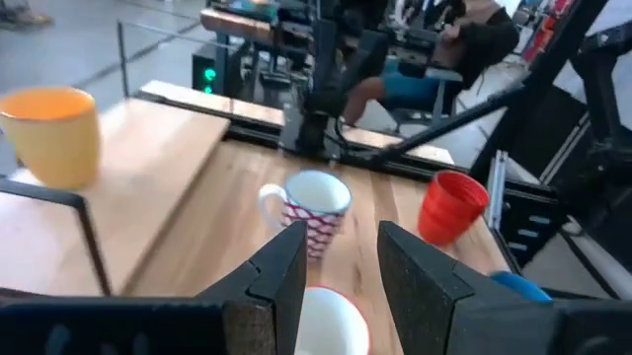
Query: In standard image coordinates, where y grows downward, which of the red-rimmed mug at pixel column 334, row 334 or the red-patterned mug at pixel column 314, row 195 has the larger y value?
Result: The red-rimmed mug
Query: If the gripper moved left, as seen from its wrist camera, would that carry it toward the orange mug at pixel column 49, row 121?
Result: Yes
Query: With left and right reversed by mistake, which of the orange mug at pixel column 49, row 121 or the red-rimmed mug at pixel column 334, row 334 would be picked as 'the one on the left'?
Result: The red-rimmed mug
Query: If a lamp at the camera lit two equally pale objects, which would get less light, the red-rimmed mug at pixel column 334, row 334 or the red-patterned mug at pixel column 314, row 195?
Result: The red-patterned mug
